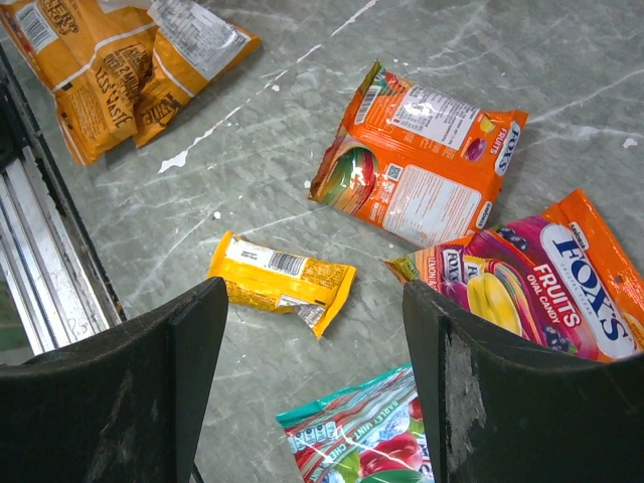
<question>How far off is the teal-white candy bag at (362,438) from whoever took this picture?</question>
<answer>approx. 28.1 centimeters</answer>
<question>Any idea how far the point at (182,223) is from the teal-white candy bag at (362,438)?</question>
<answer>approx. 26.0 centimeters</answer>
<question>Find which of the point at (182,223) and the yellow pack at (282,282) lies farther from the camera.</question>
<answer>the point at (182,223)</answer>
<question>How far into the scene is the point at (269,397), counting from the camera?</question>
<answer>approx. 33.9 centimeters</answer>
